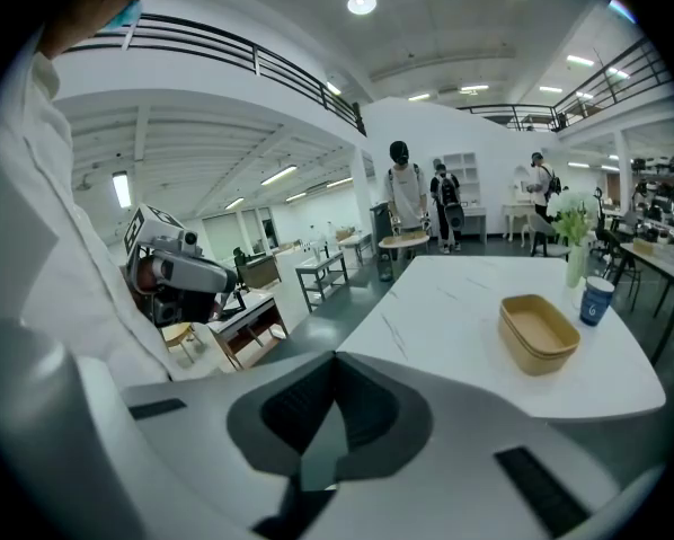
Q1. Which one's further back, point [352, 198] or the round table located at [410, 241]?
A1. point [352, 198]

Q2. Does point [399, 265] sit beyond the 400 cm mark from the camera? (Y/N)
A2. N

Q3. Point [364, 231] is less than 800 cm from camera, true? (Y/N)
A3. Y

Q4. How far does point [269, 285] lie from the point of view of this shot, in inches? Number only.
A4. 159.5

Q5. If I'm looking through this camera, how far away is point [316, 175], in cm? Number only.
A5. 482.7

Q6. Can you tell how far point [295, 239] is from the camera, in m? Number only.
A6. 5.830

